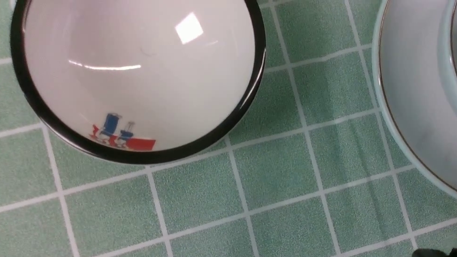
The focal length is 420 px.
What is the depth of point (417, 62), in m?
0.261
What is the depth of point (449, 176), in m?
0.252
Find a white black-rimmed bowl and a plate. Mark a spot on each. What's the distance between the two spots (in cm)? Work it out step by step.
White black-rimmed bowl: at (133, 70), depth ~ 22.3 cm
Plate: at (415, 154), depth ~ 24.7 cm
Offset across the image ~ 16.2 cm
Depth offset = 24.7 - 22.3 = 2.4 cm
Distance = sqrt(offset across the image**2 + depth offset**2) = sqrt(16.2**2 + 2.4**2) = 16.4 cm
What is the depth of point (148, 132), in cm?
20.9
